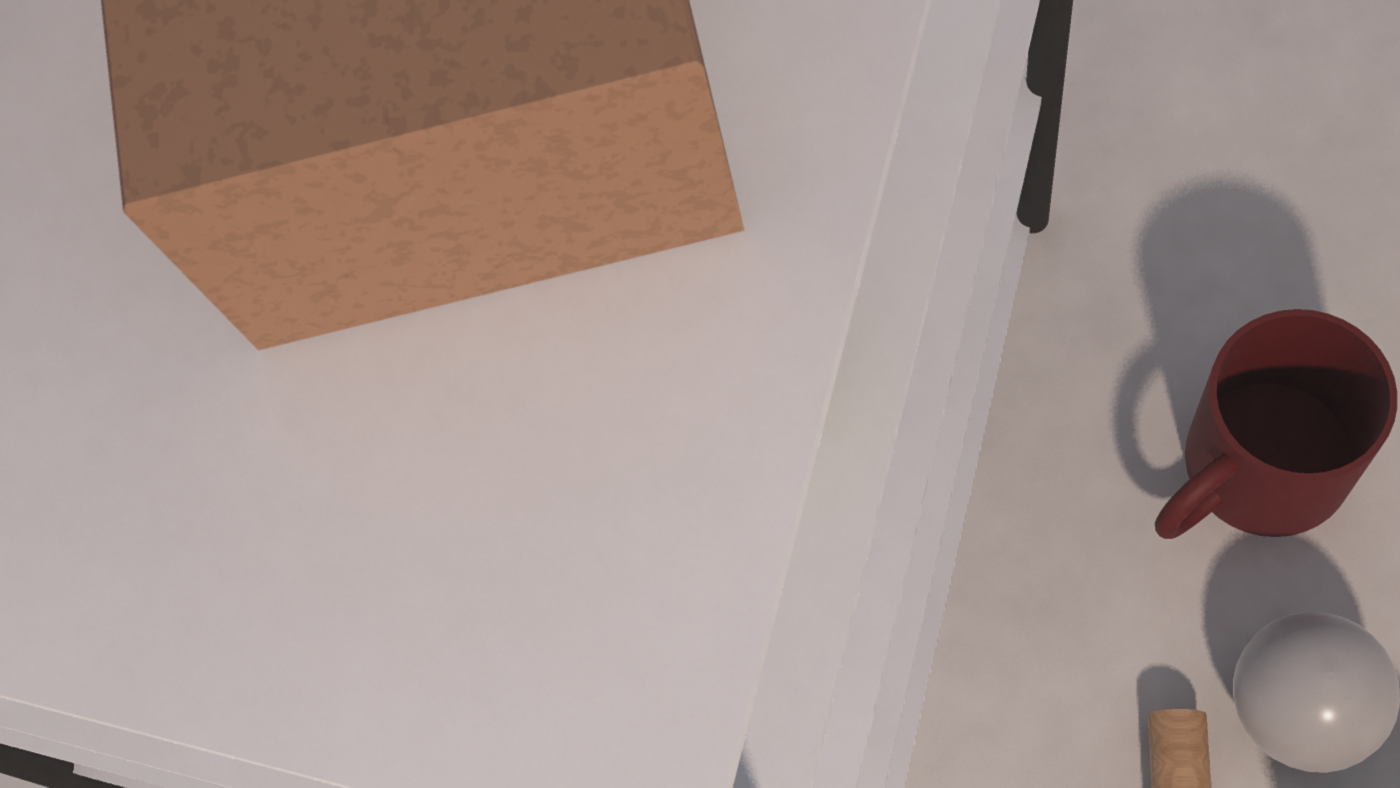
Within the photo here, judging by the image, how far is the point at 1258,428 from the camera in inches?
33.57

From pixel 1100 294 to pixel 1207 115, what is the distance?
0.11m

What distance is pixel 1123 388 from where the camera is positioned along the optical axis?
87.1 cm

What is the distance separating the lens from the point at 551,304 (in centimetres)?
34.2

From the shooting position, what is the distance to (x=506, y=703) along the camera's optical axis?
1.044ft

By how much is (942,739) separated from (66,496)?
0.55 m

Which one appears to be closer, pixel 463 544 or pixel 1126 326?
pixel 463 544

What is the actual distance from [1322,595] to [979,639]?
0.501 feet

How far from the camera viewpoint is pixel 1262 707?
2.504 ft

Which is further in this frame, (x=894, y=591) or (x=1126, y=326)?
(x=1126, y=326)

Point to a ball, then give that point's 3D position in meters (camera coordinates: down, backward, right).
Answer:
(1316, 692), at (0.120, -0.750, 0.249)

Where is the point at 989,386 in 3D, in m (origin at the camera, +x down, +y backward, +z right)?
(-0.004, -0.873, 0.136)

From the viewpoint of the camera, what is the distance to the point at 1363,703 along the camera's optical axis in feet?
2.46

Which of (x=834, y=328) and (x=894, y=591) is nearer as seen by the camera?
(x=834, y=328)

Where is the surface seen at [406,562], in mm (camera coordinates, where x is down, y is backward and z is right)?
(30, -329, -52)

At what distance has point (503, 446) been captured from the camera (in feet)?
1.10

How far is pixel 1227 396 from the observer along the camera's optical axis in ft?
2.82

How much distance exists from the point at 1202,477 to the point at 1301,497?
4.4cm
